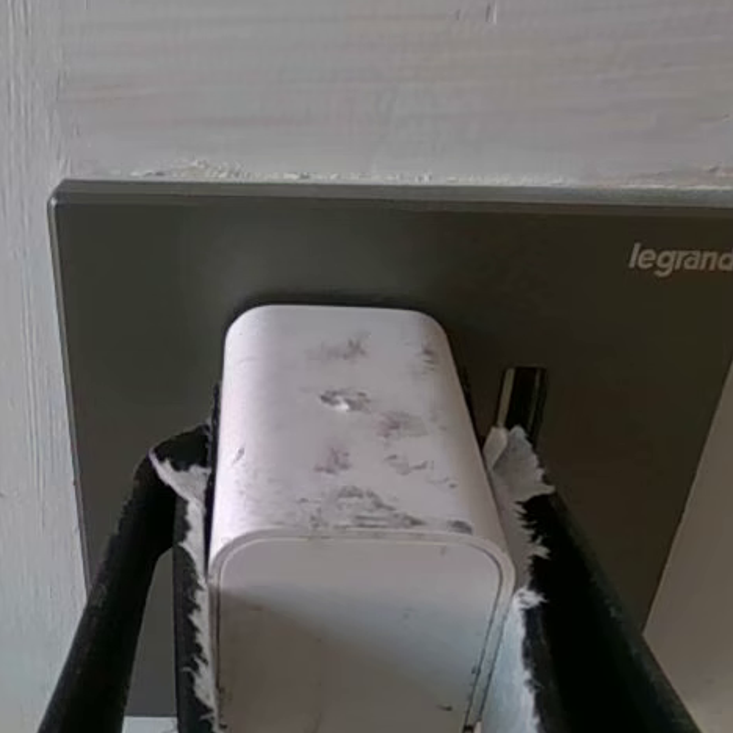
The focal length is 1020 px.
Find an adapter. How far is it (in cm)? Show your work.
Position in the image: (348, 561)
Opposite edges: (204, 613), (496, 637)
Apparent size = sqrt((496 - 204)**2 + (637 - 613)**2) = 293 px
Physical size ~ 3.0 cm
Depth = focal length * physical size / apparent size = 1020 * 3.0 / 293 = 10.4 cm
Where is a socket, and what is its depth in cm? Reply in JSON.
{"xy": [653, 406], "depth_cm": 14.6}
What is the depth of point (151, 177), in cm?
13.6
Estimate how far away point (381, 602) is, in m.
0.101
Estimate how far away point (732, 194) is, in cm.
13.5
